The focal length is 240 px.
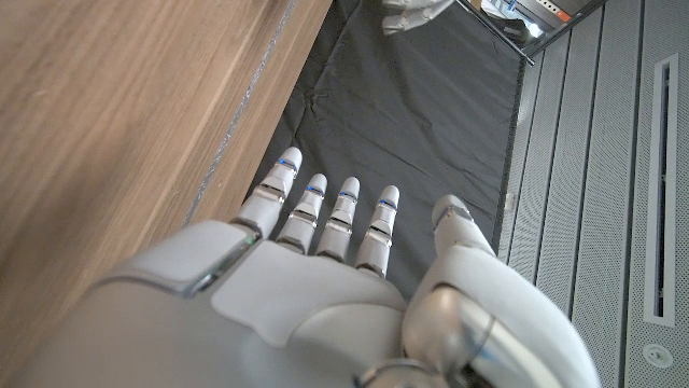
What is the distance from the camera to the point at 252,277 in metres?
0.065

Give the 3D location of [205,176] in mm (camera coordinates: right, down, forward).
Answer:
(-200, -34, 334)

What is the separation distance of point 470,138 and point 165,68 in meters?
0.900

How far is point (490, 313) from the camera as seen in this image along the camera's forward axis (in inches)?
2.10

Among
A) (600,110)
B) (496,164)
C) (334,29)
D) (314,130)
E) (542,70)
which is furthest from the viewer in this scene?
(542,70)

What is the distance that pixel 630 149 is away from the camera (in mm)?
1244

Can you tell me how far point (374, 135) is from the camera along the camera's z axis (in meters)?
0.736

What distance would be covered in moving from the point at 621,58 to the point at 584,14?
56.0 cm

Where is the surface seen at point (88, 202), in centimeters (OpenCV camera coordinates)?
(-18.1, 0.0, 16.7)

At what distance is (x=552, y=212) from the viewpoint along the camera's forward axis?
1401 mm

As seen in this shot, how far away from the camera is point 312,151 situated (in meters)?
0.671

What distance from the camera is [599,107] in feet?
4.693

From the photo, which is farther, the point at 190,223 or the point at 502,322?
the point at 190,223

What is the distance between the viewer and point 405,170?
2.485 feet

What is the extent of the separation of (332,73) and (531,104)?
1.781 m

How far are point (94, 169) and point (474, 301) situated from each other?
0.231m

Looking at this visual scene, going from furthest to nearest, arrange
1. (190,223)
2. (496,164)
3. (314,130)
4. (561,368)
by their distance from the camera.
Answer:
(496,164) > (314,130) > (190,223) > (561,368)

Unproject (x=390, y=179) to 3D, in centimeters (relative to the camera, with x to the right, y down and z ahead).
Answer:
(12.9, -6.6, 73.6)

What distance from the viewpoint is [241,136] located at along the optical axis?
41.7 cm

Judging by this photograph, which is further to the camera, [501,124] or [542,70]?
[542,70]

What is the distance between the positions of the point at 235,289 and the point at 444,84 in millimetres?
960

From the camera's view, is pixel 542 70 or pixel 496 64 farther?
pixel 542 70

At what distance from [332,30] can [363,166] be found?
416 millimetres
